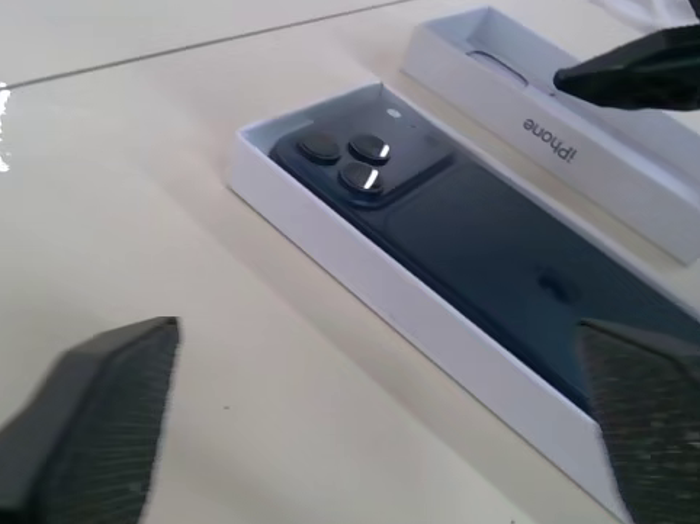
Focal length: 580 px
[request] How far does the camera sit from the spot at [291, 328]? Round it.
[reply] 17 centimeters
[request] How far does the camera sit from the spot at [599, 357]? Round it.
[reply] 10 centimeters
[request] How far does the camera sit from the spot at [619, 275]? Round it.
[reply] 21 centimeters
